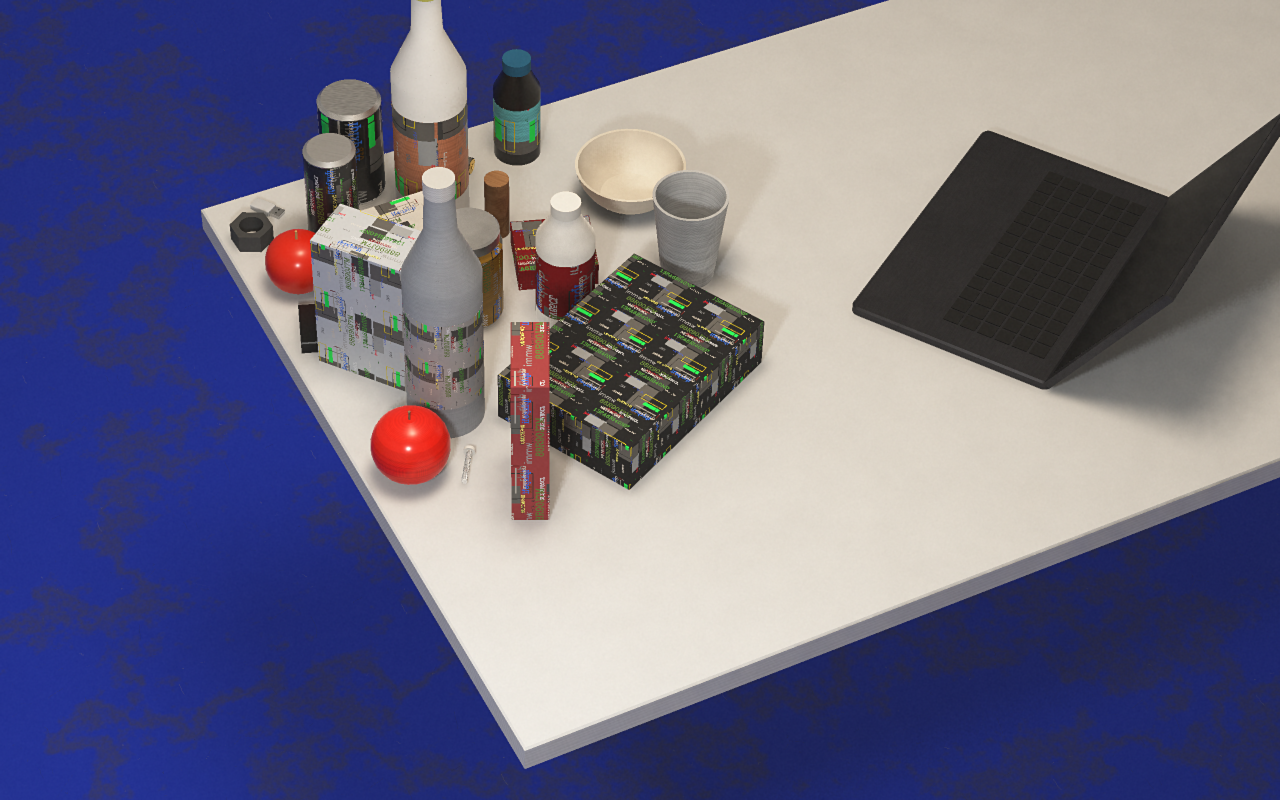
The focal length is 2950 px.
[request] How far off is the bottle located at 517,110 from whoever took this picture? No need to be exact.
[reply] Approximately 10 feet
[request] Tell me how far into the scene the nut located at 251,225 sits, measured from the camera. No need to be exact.
[reply] Approximately 10 feet
[request] Which is at a greater distance from the camera, the surface at 205,550 or the bowl located at 626,168?
[reply] The surface at 205,550
[request] Tell me the distance from the viewpoint to the surface at 202,284. No need to be exact.
[reply] Approximately 13 feet
[request] From the camera's viewpoint, is the surface at 1152,686 closer in than the surface at 544,645?
[reply] No
[request] Does the surface at 1033,576 or the surface at 780,205 sit farther from the camera?
[reply] The surface at 1033,576
[request] Judge whether the surface at 398,296 lies more than 4.2 feet away from the camera.
[reply] Yes
